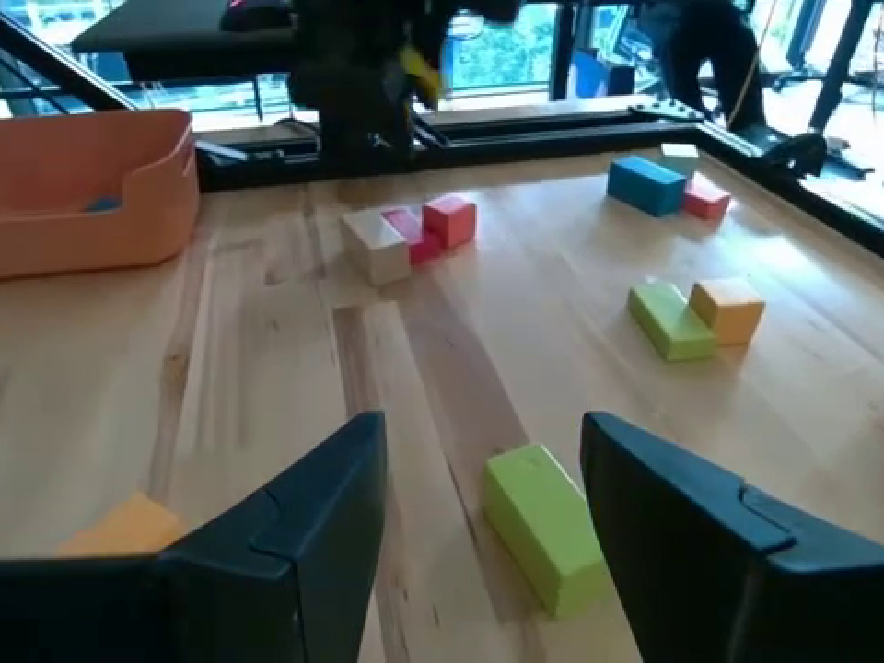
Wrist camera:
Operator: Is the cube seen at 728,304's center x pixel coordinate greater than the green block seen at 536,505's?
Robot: yes
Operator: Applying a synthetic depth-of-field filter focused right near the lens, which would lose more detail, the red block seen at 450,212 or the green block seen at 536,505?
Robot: the red block
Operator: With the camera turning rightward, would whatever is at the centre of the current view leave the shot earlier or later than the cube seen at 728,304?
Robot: earlier
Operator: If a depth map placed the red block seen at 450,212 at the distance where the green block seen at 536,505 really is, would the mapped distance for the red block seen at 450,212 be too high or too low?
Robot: too low
